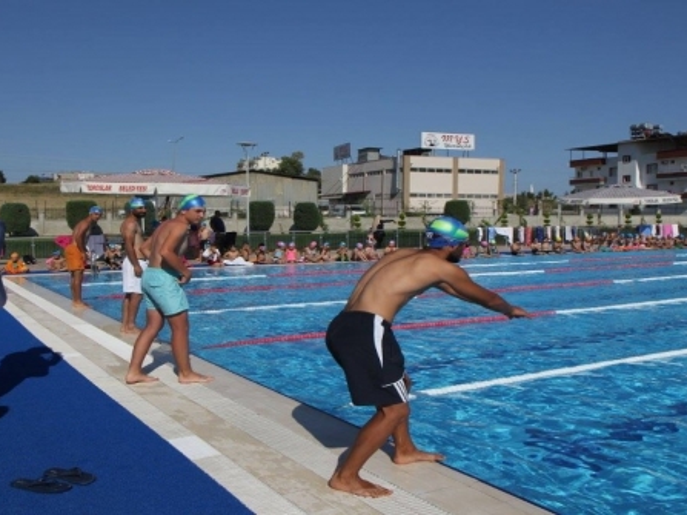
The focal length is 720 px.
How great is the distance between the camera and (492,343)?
9.88 m

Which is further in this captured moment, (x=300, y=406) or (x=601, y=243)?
(x=601, y=243)

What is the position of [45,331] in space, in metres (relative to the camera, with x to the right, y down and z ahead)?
(-4.00, 0.99, 9.52)

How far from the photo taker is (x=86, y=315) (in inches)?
435

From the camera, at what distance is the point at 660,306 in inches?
533

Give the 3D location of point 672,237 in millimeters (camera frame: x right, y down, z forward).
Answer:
(14815, -902, 33478)

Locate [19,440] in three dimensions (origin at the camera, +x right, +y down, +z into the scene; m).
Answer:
(-2.22, 1.25, 4.85)

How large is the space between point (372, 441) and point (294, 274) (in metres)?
16.6

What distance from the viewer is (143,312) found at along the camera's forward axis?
12.8 metres

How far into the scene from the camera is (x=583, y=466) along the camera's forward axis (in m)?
5.17

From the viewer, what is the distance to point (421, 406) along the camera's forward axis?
6.66m

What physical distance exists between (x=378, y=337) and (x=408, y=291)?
1.04ft

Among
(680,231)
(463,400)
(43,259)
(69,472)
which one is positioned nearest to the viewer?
(69,472)

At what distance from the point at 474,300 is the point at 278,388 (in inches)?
145

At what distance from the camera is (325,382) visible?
768 cm

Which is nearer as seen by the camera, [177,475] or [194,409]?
[177,475]

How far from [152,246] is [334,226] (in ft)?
119

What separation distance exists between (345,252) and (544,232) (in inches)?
406

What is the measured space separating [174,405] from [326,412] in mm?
1268

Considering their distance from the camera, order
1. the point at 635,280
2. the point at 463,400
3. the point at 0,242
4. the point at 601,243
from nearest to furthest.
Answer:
the point at 0,242 → the point at 463,400 → the point at 635,280 → the point at 601,243

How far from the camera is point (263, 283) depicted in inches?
699

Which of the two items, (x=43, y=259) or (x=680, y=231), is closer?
(x=43, y=259)

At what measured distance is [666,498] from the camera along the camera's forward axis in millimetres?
4643
